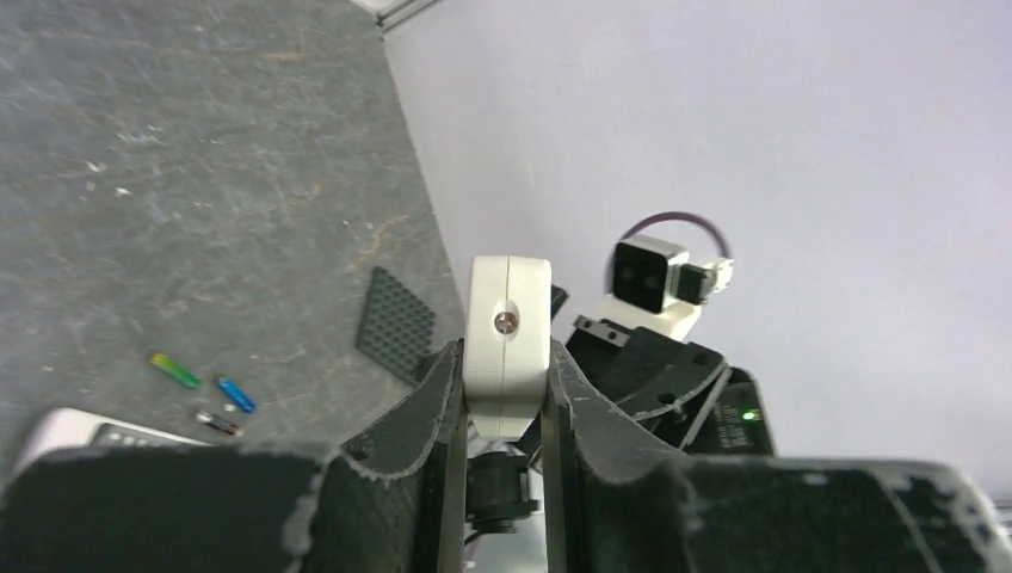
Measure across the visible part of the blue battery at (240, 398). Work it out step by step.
Real span ≈ 4.3 cm
Edge pixels: (219, 377), (253, 411)
Span in pixels = √((253 - 219)² + (411 - 377)²) = 48 px
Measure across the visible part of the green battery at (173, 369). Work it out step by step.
Real span ≈ 4.5 cm
Edge pixels: (152, 354), (198, 388)
Span in pixels = √((198 - 152)² + (388 - 354)²) = 57 px
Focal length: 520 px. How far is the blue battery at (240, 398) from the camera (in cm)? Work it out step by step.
Distance from the camera = focal length × real span / span in pixels = 520 × 4.3 / 48 = 46.6 cm
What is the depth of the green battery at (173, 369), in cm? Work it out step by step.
Distance from the camera = focal length × real span / span in pixels = 520 × 4.5 / 57 = 41.1 cm
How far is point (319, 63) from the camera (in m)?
0.713
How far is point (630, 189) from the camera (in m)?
0.824
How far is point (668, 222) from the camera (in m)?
0.808
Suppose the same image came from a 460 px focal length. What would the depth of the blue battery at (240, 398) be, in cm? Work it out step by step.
Distance from the camera = focal length × real span / span in pixels = 460 × 4.3 / 48 = 41.2 cm
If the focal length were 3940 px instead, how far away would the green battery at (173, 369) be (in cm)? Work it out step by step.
Distance from the camera = focal length × real span / span in pixels = 3940 × 4.5 / 57 = 311.1 cm
